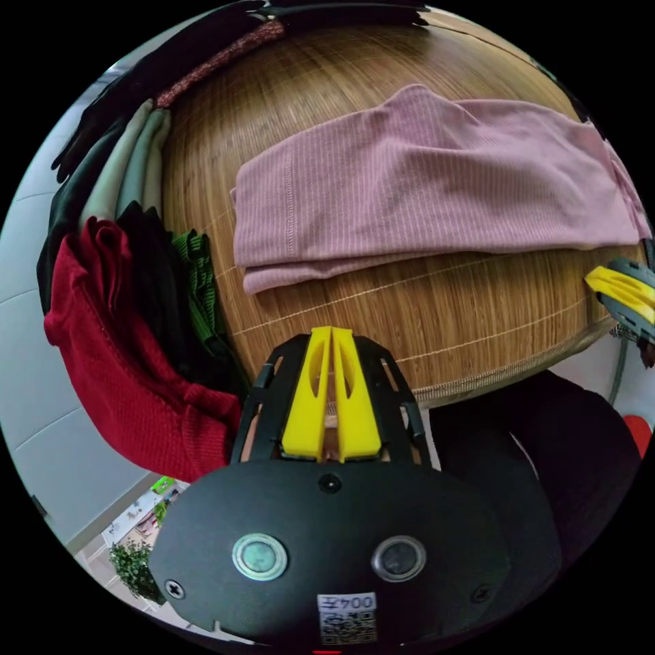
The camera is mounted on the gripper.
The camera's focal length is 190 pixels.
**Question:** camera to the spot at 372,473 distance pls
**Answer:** 4.8 cm

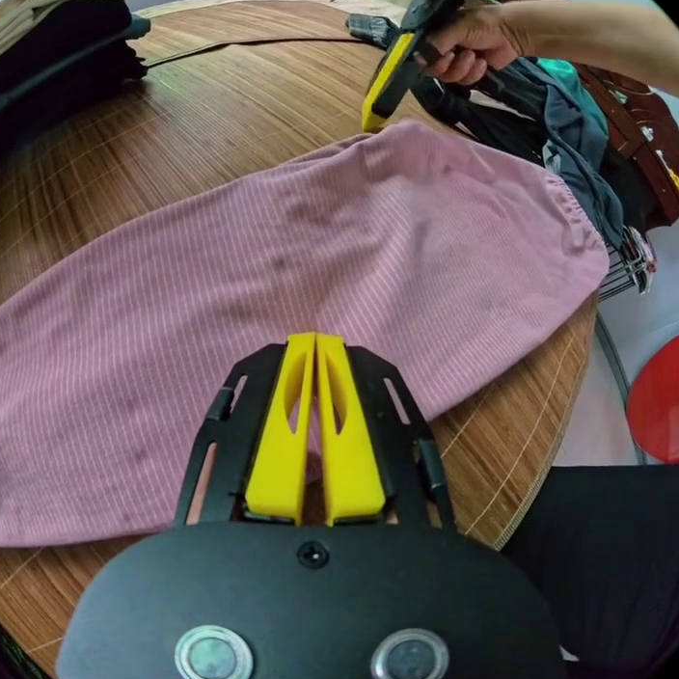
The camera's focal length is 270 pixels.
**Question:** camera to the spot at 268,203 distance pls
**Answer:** 22.5 cm

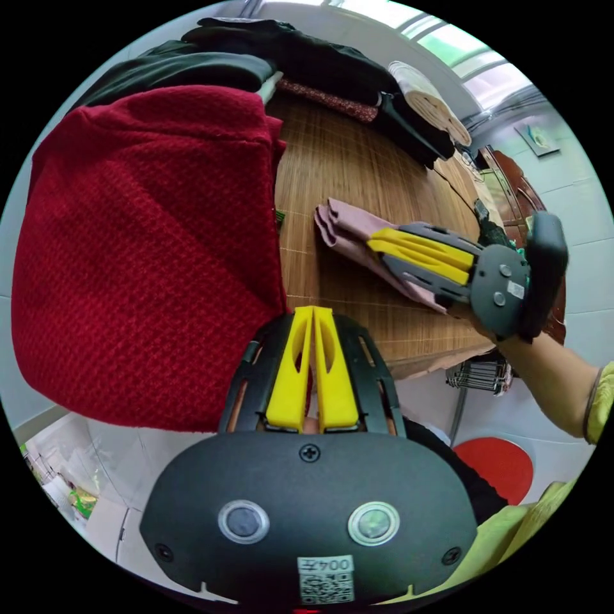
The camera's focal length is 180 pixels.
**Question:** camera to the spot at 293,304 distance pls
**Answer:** 32.3 cm

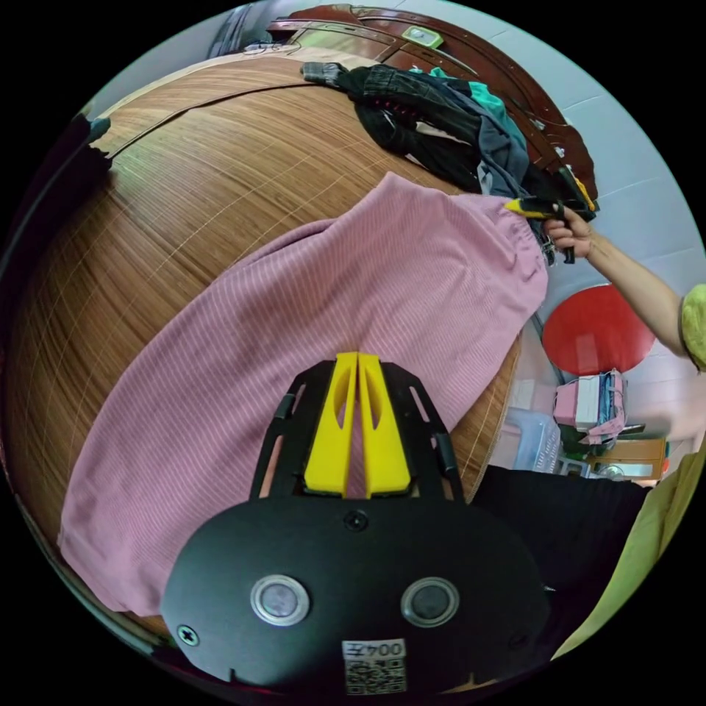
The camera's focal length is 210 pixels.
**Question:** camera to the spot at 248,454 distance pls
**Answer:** 15.5 cm

